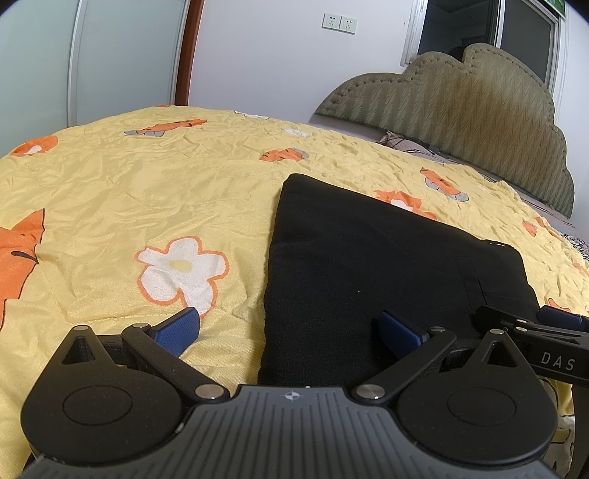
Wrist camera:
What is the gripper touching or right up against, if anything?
Black fabric

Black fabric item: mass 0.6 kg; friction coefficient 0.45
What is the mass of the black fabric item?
0.6 kg

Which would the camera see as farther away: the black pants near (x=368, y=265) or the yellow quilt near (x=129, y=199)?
the yellow quilt

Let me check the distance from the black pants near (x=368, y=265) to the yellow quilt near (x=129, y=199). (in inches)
approximately 8.5 inches

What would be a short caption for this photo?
Folded black fabric on a bed

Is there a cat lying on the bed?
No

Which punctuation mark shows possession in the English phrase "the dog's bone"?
Apostrophe

